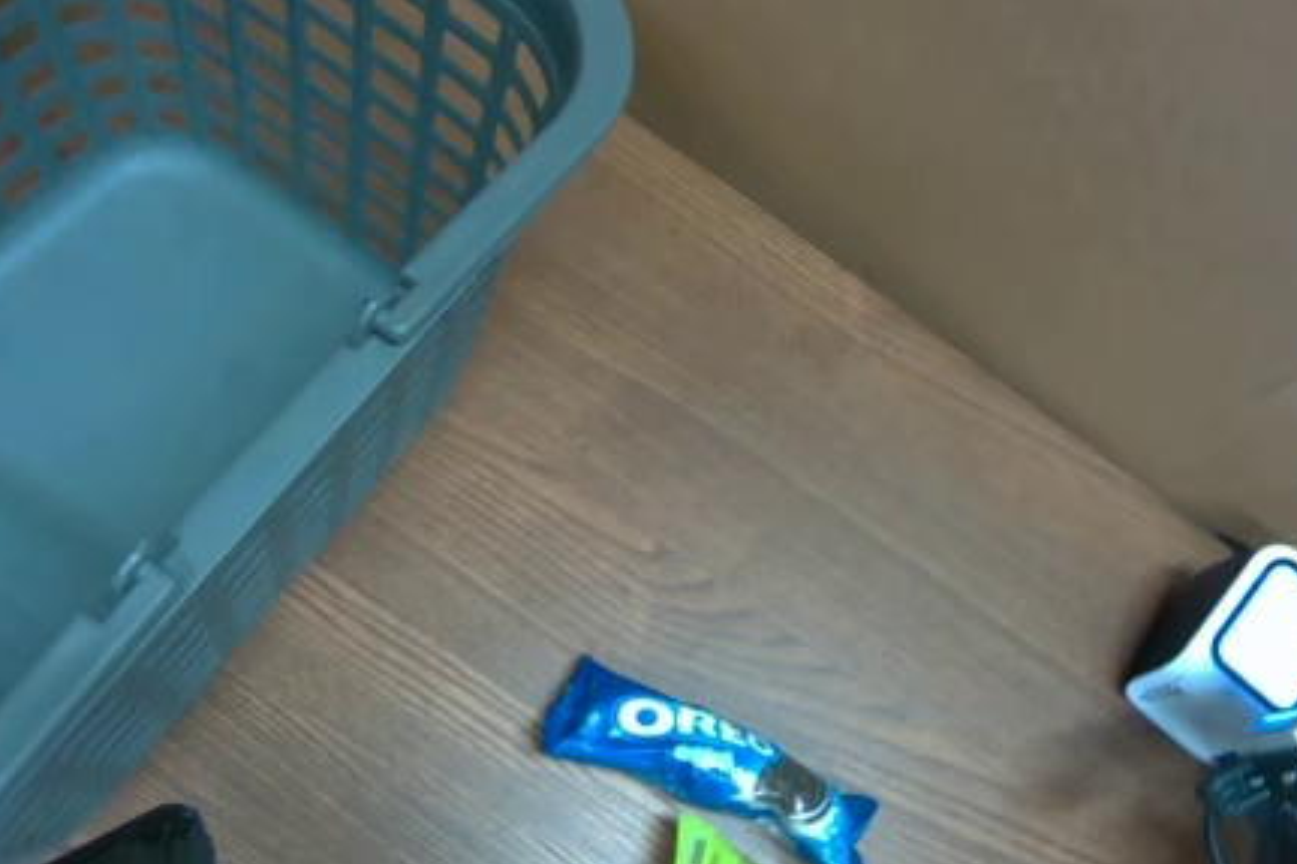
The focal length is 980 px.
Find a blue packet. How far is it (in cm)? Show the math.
Location: (624, 727)
Opposite edges: (561, 701), (860, 837)
Size in the image = √((860 - 561)² + (837 - 701)²) = 328 px
Physical size ≈ 17.7 cm
Distance = focal length · physical size / size in the image = 980 · 17.7 / 328 = 52.9 cm
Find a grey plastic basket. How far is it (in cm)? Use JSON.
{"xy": [148, 197], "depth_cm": 54.8}
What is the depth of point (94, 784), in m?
0.400
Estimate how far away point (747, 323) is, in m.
0.656
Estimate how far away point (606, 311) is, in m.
0.627
